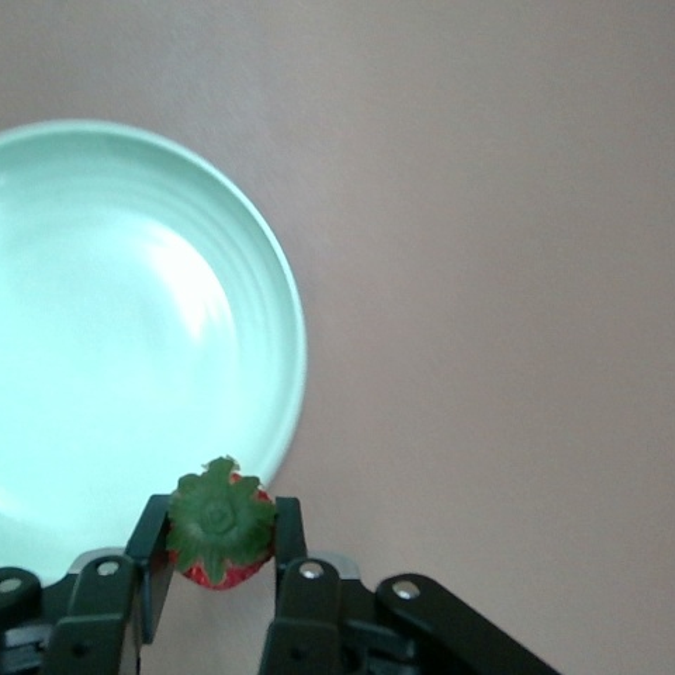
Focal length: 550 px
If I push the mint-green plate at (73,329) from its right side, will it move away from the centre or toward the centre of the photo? Away from the centre
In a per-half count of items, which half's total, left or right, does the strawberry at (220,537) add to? Left
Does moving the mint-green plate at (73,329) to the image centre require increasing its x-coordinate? Yes
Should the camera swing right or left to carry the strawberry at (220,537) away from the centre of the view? Right
